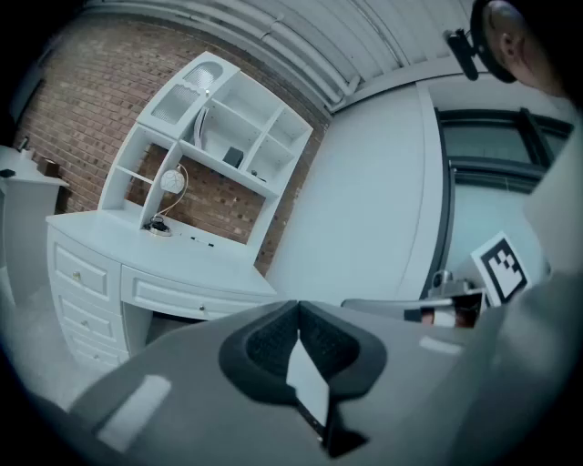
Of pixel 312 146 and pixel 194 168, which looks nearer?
pixel 194 168

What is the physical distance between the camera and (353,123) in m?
1.099

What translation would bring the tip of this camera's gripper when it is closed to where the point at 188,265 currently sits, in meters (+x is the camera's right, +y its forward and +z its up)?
(-0.451, 0.367, -0.080)

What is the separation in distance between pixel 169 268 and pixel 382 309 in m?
0.599

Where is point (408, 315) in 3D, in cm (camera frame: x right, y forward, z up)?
(9.3, 8.3, -6.7)

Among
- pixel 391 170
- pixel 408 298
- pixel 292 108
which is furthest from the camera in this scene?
pixel 292 108

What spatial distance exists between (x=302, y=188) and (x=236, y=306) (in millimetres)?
1182

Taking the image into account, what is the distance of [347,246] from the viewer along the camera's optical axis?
777 millimetres

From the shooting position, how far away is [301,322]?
98 mm

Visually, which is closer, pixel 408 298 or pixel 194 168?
pixel 408 298

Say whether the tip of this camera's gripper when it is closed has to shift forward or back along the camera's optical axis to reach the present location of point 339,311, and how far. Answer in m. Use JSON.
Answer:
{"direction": "back", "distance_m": 0.028}

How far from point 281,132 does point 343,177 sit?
682 millimetres

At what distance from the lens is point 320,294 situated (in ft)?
2.612

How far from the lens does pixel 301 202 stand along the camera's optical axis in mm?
1283

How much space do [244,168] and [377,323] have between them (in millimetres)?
893

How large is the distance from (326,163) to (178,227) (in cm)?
132.5

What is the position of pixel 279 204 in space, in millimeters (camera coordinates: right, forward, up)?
(-150, 1270, 272)

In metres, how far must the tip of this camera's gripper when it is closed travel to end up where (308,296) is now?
0.835

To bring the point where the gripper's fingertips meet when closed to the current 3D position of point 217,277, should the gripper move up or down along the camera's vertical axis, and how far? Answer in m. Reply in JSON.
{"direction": "down", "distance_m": 0.129}

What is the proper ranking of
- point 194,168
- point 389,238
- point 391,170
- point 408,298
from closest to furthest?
point 408,298, point 389,238, point 391,170, point 194,168

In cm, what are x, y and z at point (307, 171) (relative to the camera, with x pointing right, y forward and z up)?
(13.0, 138.1, 65.5)

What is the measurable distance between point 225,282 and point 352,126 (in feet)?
5.306

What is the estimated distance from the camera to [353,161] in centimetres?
95.5

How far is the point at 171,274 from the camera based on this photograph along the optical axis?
35.9cm

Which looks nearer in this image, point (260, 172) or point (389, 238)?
point (389, 238)

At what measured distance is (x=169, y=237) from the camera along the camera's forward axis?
2.095 feet

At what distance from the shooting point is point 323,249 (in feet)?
2.958
